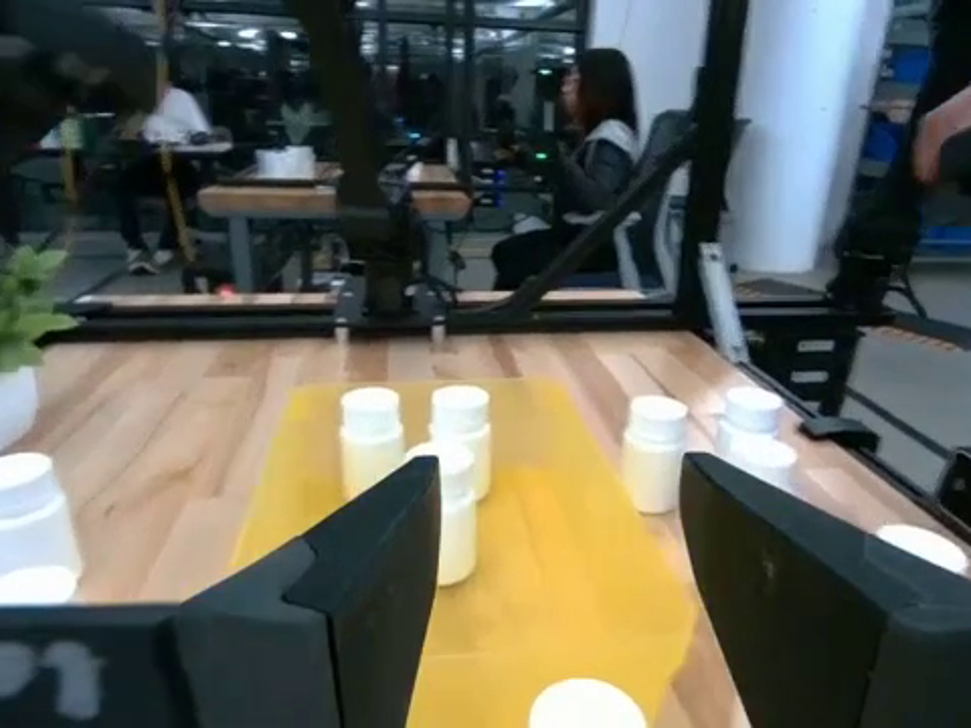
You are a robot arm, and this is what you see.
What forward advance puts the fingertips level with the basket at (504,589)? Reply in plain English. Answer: Only counting the approach direction, the basket at (504,589) is forward of the fingertip plane by 0.200 m.
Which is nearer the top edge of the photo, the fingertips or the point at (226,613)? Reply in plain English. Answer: The fingertips are nearer the top of the photo than the point at (226,613).
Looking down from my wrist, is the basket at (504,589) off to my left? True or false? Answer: True
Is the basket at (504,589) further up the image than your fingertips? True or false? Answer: False.
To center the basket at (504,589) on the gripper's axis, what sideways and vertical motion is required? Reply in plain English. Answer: In the end effector's frame, pointing the fingers straight at the basket at (504,589) calls for a shift of 0.013 m to the left and 0.180 m down.
